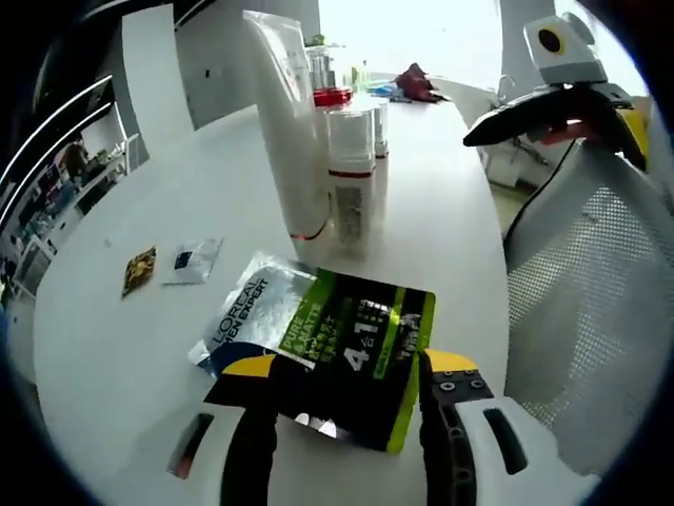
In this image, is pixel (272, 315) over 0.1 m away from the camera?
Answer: yes
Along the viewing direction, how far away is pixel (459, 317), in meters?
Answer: 0.148 m
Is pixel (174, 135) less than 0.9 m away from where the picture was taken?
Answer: no
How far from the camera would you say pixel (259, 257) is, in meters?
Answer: 0.199 m
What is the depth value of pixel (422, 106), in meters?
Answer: 0.723 m
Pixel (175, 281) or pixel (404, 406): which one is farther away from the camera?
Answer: pixel (175, 281)
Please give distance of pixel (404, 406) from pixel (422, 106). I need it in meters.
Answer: 0.964 m
